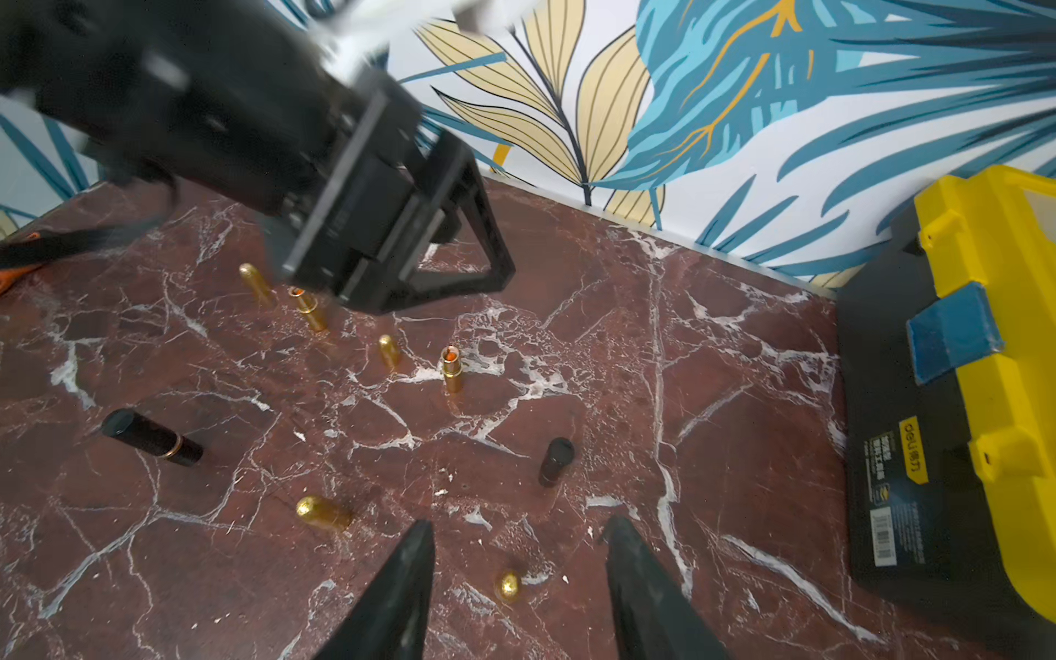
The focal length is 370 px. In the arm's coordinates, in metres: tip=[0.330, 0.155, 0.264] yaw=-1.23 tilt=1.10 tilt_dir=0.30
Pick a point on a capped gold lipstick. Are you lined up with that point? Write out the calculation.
Capped gold lipstick: at (510, 584)
Going straight down, the gripper lands at: (493, 592)
Error right in the picture ~ 0.009 m
Error up in the picture ~ 0.001 m
Picture right, in the arm's axes = (cos(yaw), sin(yaw)) = (cos(-1.23), sin(-1.23)) = (0.334, -0.942)
Picture up, in the arm's axes = (-sin(yaw), cos(yaw)) = (0.942, 0.334)
Move = error right * picture right + error up * picture up = 0.009 * (0.334, -0.942) + 0.001 * (0.942, 0.334) = (0.004, -0.008) m
New position = tip + move = (0.330, 0.155) + (0.004, -0.008) = (0.334, 0.147) m
Length of the move = sqrt(0.004**2 + (-0.008)**2) = 0.009 m
Lined up (within 0.02 m)? 0.009 < 0.02, so yes
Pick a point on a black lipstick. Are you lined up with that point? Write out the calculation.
Black lipstick: at (152, 438)
Going straight down, the gripper lands at: (493, 592)
Error right in the picture ~ -0.268 m
Error up in the picture ~ 0.084 m
Picture right, in the arm's axes = (cos(yaw), sin(yaw)) = (cos(-1.23), sin(-1.23)) = (0.334, -0.942)
Picture up, in the arm's axes = (-sin(yaw), cos(yaw)) = (0.942, 0.334)
Move = error right * picture right + error up * picture up = -0.268 * (0.334, -0.942) + 0.084 * (0.942, 0.334) = (-0.010, 0.281) m
New position = tip + move = (0.330, 0.155) + (-0.010, 0.281) = (0.320, 0.436) m
Length of the move = sqrt((-0.010)**2 + 0.281**2) = 0.281 m
Lined up (within 0.02 m)? 0.281 >= 0.02, so no
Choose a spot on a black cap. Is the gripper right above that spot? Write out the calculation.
Black cap: at (556, 463)
Going straight down, the gripper lands at: (493, 592)
Error right in the picture ~ 0.042 m
Error up in the picture ~ 0.072 m
Picture right, in the arm's axes = (cos(yaw), sin(yaw)) = (cos(-1.23), sin(-1.23)) = (0.334, -0.942)
Picture up, in the arm's axes = (-sin(yaw), cos(yaw)) = (0.942, 0.334)
Move = error right * picture right + error up * picture up = 0.042 * (0.334, -0.942) + 0.072 * (0.942, 0.334) = (0.082, -0.016) m
New position = tip + move = (0.330, 0.155) + (0.082, -0.016) = (0.412, 0.139) m
Length of the move = sqrt(0.082**2 + (-0.016)**2) = 0.084 m
Lined up (within 0.02 m)? 0.084 >= 0.02, so no
